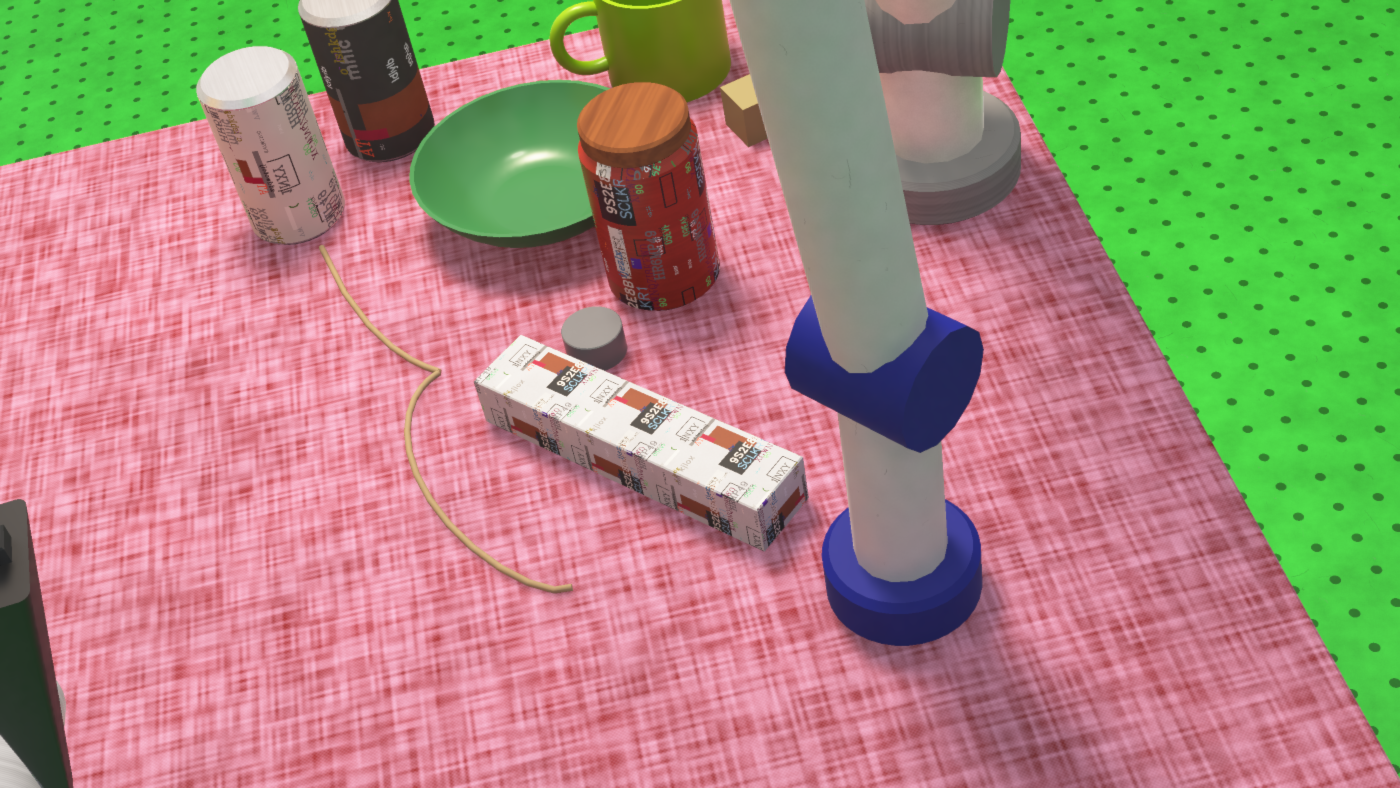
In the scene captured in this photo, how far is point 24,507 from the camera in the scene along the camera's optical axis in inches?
18.38

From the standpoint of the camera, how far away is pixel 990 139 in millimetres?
1154

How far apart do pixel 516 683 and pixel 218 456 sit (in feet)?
0.89

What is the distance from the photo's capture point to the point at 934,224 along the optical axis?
1152 mm

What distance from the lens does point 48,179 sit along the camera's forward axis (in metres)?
1.32

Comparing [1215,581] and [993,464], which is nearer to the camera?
[1215,581]

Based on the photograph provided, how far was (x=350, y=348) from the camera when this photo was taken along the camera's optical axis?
115.2cm

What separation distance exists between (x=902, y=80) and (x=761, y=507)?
0.990 ft

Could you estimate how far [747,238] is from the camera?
1.17m

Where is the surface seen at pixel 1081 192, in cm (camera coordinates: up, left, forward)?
(26.8, -50.7, 240.6)

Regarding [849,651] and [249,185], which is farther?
[249,185]

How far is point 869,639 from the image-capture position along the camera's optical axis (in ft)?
3.07

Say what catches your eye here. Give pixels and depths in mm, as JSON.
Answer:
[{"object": "cylinder", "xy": [595, 337], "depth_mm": 1097}]

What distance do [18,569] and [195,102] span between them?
8.249ft

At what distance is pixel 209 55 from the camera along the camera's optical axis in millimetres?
2924

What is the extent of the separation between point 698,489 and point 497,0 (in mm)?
2077

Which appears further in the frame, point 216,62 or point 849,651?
point 216,62

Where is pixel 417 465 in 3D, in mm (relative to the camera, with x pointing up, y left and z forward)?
(-42, 167, 1072)
